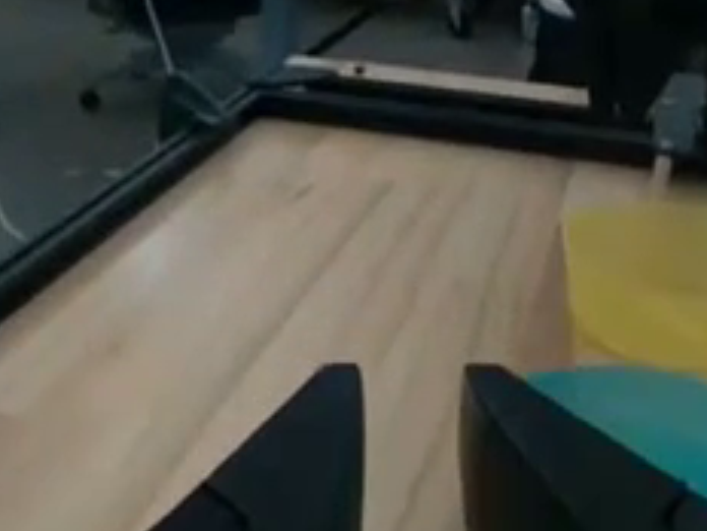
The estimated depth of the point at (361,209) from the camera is 64 cm.
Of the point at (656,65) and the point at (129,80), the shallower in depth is the point at (656,65).
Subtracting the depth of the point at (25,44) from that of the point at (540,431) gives -442 cm.
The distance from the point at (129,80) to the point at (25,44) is 76 cm.
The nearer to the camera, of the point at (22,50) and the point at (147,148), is the point at (147,148).
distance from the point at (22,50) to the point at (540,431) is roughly 467 cm
